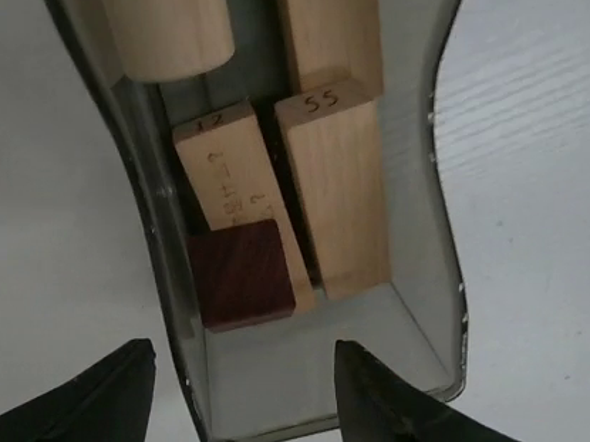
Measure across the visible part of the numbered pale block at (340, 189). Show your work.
Actual size ≈ 2.6 cm
Endpoints: (300, 201), (382, 178)
Apparent size = √((382 - 300)² + (201 - 178)²) = 85 px
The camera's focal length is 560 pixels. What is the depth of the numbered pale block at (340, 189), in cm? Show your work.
Depth = focal length · actual size / apparent size = 560 · 2.6 / 85 = 17.1 cm
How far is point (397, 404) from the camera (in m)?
0.096
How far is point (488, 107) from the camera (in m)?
0.187
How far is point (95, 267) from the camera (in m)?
0.200
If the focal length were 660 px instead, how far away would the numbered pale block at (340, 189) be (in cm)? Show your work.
Depth = focal length · actual size / apparent size = 660 · 2.6 / 85 = 20.2 cm
